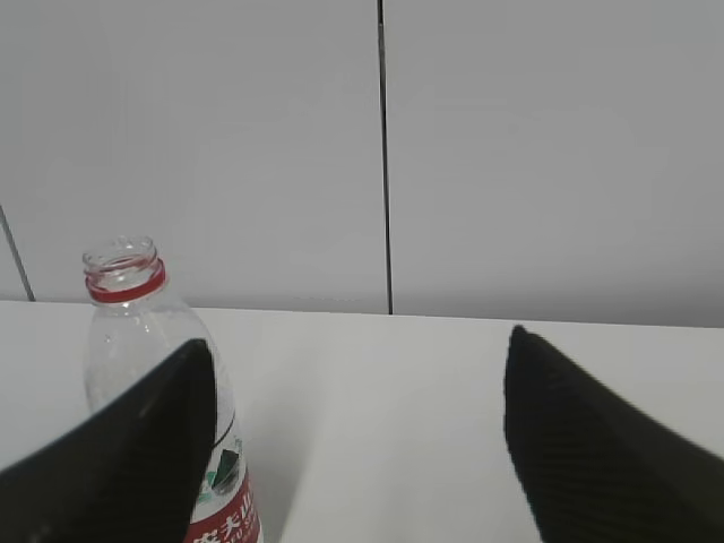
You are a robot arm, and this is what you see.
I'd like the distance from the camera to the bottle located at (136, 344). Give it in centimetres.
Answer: 23.5
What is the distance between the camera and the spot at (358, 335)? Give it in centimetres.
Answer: 54.6
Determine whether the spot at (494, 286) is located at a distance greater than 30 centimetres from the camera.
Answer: yep
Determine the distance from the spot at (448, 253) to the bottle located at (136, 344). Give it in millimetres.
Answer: 366
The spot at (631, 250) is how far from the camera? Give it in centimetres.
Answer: 53.0
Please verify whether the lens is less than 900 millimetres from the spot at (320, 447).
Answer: yep
